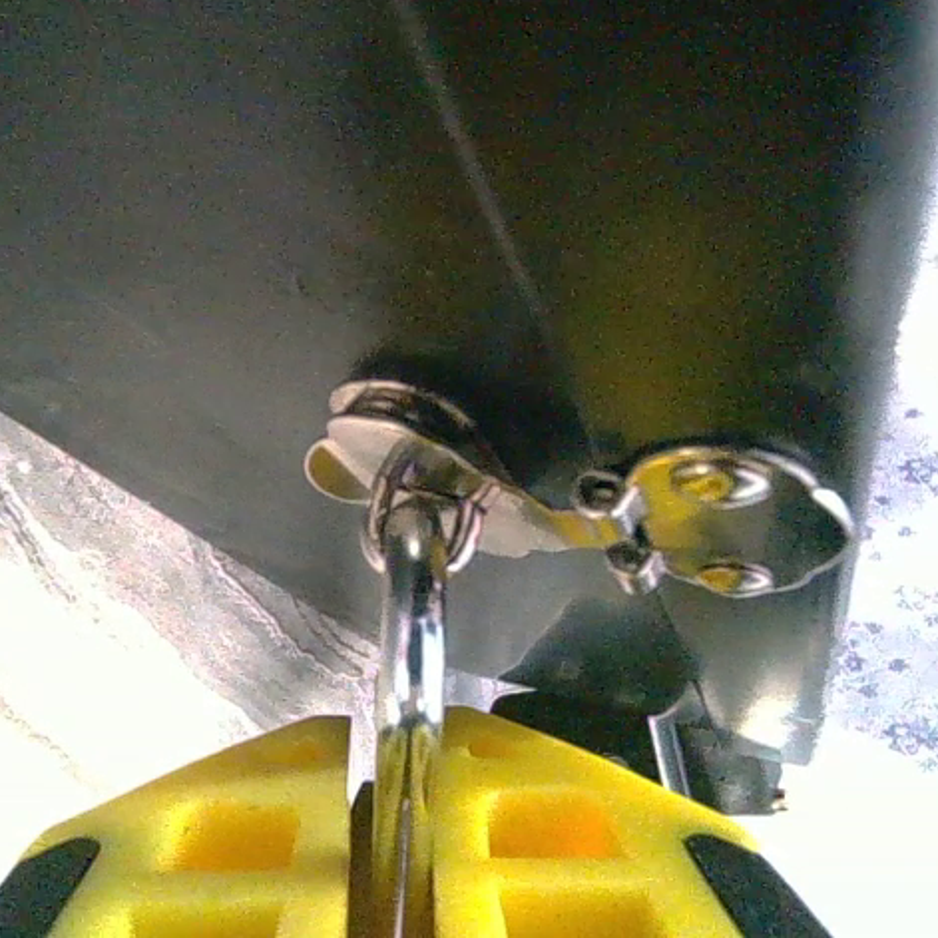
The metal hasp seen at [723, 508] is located 2.0 in from the end effector's fingertips.
